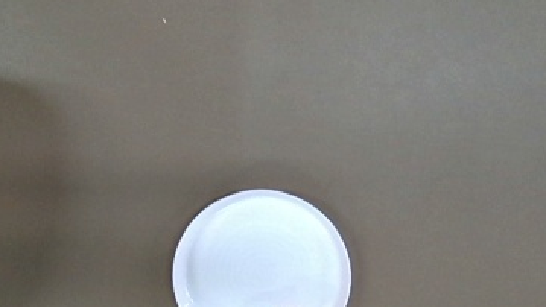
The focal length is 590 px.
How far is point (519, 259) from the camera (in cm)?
61.4
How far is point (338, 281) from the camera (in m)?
0.61
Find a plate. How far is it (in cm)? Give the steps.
Pixel: (259, 256)
Endpoints: (174, 276), (350, 276)
Size in pixels = 350 - 174 = 176 px
Actual size ≈ 18.3 cm
Distance = focal length · actual size / size in pixels = 590 · 18.3 / 176 = 61.3 cm
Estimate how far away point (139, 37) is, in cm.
60.0
